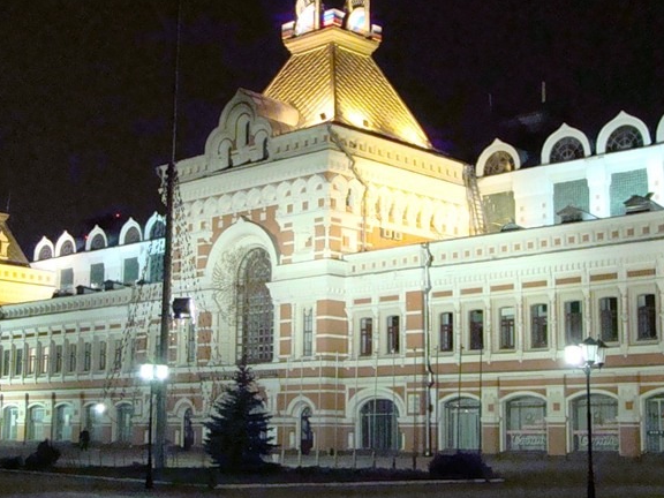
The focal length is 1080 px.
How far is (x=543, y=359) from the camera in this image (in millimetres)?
44013

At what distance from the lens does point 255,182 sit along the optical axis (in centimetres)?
5356

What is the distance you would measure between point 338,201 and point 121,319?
19.3 metres

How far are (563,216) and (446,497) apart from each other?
91.4 feet

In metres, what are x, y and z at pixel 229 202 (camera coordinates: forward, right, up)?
(54.88, -5.18, 2.37)

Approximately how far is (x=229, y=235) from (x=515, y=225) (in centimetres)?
1453

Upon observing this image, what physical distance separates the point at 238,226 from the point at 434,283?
11.5 m

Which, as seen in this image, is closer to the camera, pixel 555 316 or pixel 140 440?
pixel 555 316

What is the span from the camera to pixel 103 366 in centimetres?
6435

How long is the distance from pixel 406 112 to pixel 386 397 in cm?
1768

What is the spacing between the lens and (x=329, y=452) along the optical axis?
4909cm

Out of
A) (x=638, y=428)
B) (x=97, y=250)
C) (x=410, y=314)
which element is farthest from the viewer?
(x=97, y=250)

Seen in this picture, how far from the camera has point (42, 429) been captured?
228 feet

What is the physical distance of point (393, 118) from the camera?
189ft

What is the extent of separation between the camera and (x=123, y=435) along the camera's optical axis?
6221cm

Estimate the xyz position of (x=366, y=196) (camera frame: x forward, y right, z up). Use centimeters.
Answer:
(5209, 164, 253)

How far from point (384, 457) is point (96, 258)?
38826mm

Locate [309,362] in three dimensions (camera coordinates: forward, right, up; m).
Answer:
(50.47, -1.05, -5.31)

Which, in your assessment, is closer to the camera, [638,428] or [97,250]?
[638,428]

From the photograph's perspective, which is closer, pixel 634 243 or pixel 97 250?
pixel 634 243

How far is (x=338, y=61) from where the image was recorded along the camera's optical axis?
187 ft

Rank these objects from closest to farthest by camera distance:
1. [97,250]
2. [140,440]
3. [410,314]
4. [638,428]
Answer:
[638,428] < [410,314] < [140,440] < [97,250]

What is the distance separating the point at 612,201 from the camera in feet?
168
